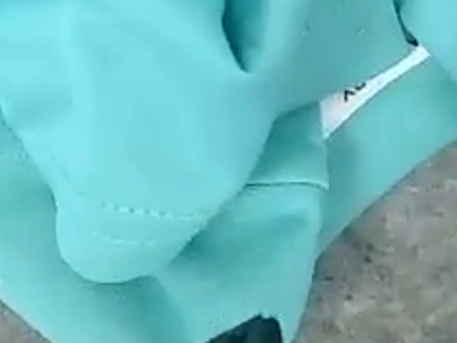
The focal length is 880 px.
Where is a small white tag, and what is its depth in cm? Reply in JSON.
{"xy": [343, 103], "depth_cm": 19.1}
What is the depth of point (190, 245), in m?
0.195
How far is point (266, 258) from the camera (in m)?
0.196
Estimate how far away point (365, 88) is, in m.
0.190
